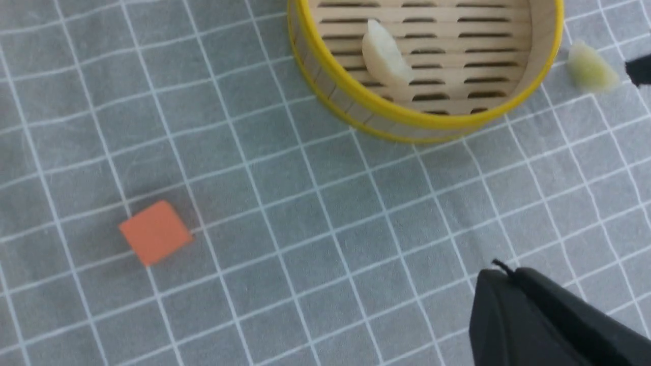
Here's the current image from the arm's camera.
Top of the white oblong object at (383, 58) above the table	3.7 cm
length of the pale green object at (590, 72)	5.6 cm
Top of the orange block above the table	3.5 cm
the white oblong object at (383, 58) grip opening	3.0 cm
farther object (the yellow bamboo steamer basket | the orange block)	the yellow bamboo steamer basket
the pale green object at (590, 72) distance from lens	44.3 cm
